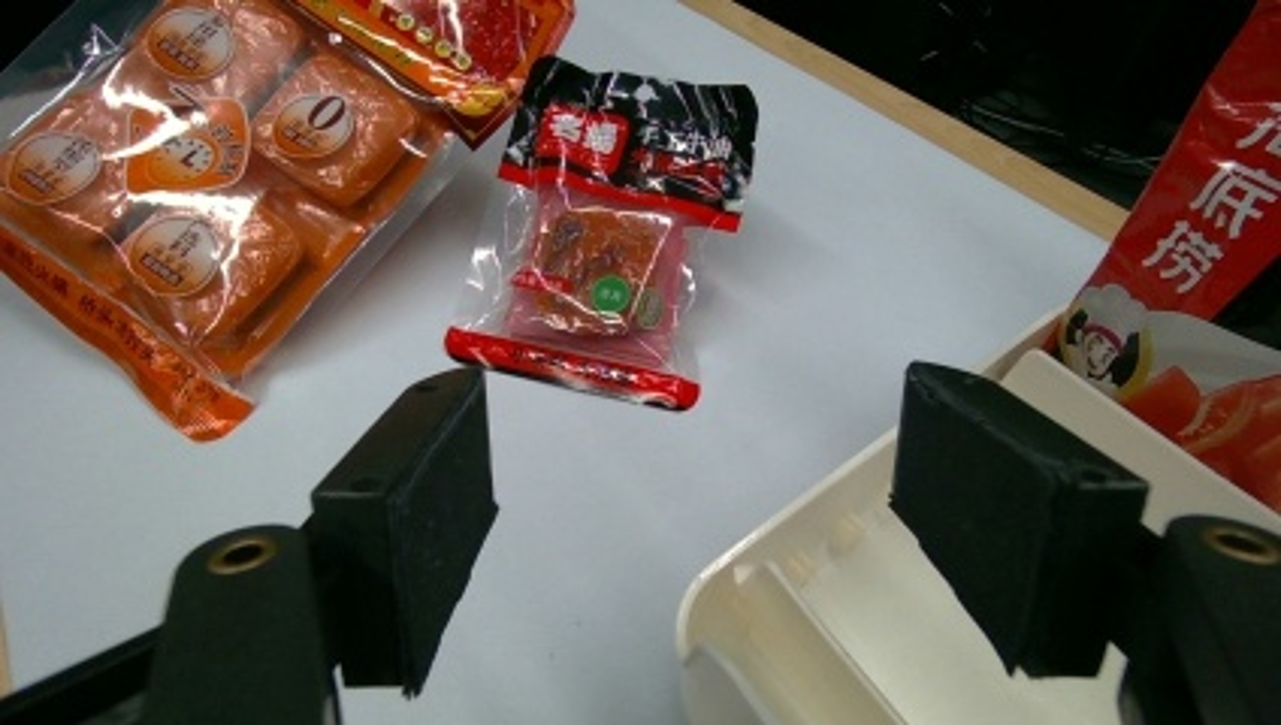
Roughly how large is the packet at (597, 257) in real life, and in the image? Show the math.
Actual span ≈ 14.5 cm
Opposite edges: (568, 384), (639, 78)
Span in the image = √((639 - 568)² + (384 - 78)²) = 314 px
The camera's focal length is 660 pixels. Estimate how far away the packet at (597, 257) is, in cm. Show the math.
Distance from the camera = focal length · actual span / span in the image = 660 · 14.5 / 314 = 30.5 cm
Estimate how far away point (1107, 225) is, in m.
0.39
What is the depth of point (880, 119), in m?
0.44
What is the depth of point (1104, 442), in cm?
22.1
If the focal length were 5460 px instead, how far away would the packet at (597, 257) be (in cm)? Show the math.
Distance from the camera = focal length · actual span / span in the image = 5460 · 14.5 / 314 = 252.1 cm
